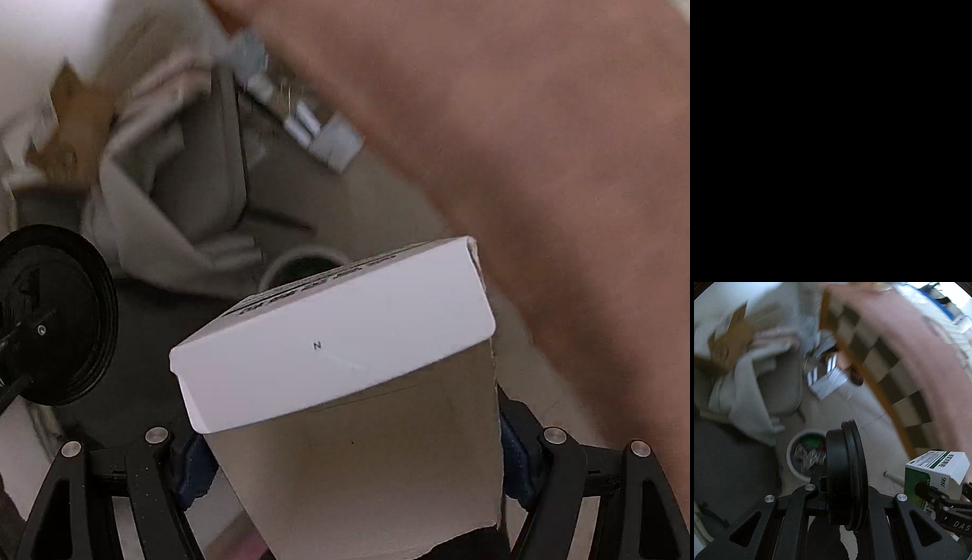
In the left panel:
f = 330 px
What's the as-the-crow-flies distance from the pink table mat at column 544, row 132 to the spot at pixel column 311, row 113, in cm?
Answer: 84.2 cm
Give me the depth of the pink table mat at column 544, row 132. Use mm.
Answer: 126 mm
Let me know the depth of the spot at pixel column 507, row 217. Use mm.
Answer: 142 mm
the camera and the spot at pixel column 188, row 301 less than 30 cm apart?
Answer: nope
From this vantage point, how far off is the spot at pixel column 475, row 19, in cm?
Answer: 13.2 cm
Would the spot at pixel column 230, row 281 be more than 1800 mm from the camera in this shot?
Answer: nope
